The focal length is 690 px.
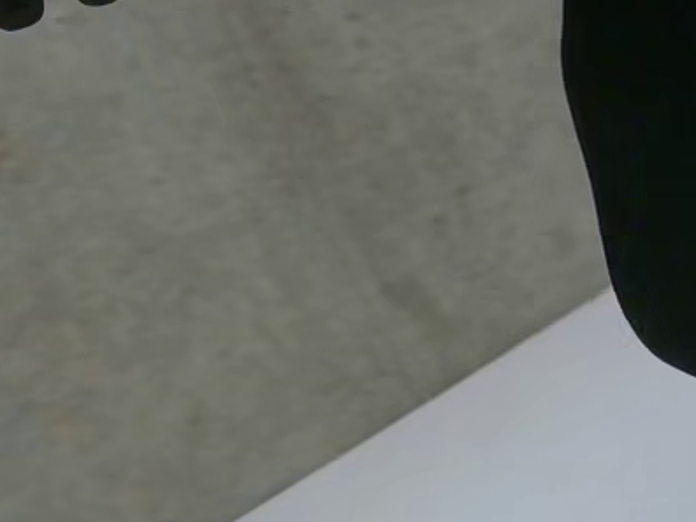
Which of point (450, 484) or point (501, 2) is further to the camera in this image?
point (501, 2)

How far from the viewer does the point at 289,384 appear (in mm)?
678

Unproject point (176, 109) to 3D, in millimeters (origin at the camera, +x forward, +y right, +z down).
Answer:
(651, -166, -146)

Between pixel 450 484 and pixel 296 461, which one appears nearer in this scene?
pixel 450 484

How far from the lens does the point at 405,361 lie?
708mm

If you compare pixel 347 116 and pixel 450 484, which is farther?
pixel 347 116

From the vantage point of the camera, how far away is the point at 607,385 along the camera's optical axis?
1.883 feet

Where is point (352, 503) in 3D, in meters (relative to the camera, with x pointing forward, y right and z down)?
(0.590, 0.003, 0.202)

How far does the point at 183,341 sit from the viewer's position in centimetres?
65.3

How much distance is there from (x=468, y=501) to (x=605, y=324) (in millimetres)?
249

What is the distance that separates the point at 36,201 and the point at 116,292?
11.2 cm

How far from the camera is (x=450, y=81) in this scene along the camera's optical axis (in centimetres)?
72.2

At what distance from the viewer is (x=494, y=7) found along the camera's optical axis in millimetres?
736

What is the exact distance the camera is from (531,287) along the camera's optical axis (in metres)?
0.744

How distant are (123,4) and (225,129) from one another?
155 millimetres

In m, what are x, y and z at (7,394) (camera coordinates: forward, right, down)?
(0.613, -0.307, 0.121)

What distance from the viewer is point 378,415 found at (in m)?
0.699

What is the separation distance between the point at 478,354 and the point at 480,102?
26.4 centimetres

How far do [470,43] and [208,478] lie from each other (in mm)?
515

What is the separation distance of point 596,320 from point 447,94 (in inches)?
10.74

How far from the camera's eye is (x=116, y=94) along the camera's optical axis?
0.638 m
